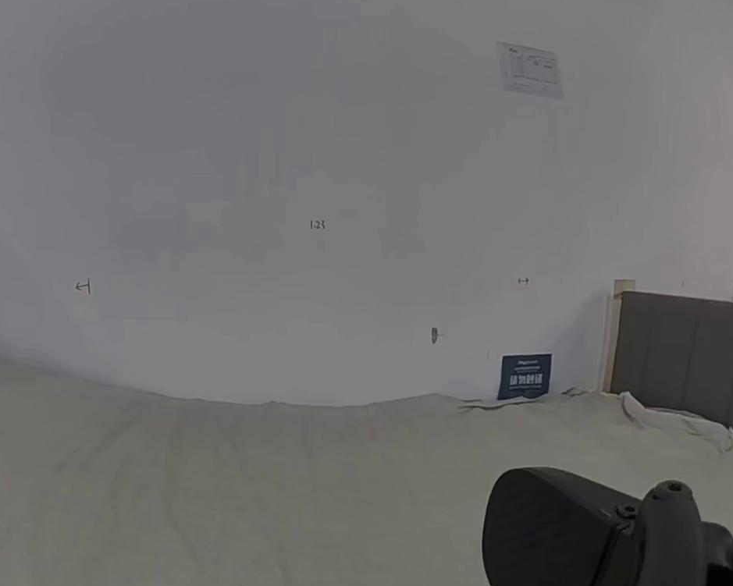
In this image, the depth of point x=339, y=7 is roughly 110.5cm.
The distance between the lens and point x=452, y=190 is 121.0cm.
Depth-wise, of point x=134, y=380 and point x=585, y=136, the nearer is point x=134, y=380.
